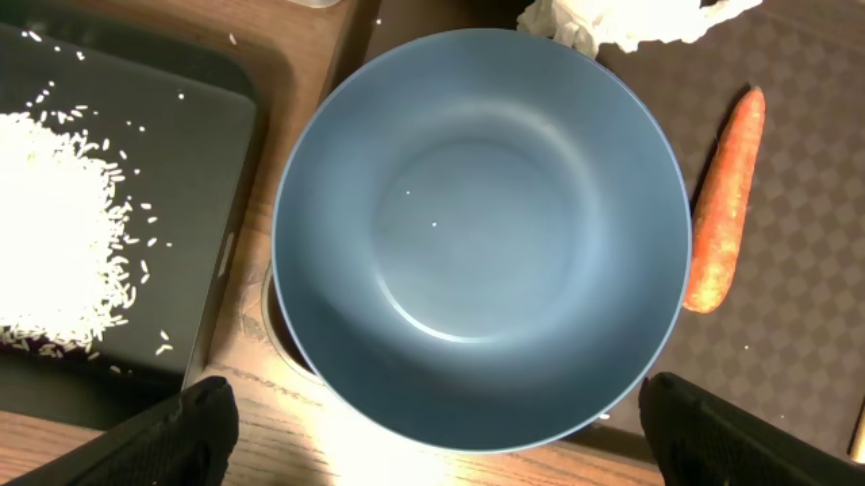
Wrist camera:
- If the image centre were the origin and the x-axis pointed right, would the carrot's x value be negative or positive?
- Positive.
- If you nudge a selection box from the carrot to the white tissue on this image using arrow keys, do you press right or left?
- Left.
- Which of the carrot or the white tissue leaves more empty space between itself and the top of the image?
- The carrot.
- In a per-half count of items, which half's total, left or right, does the white tissue add to?
- Right.
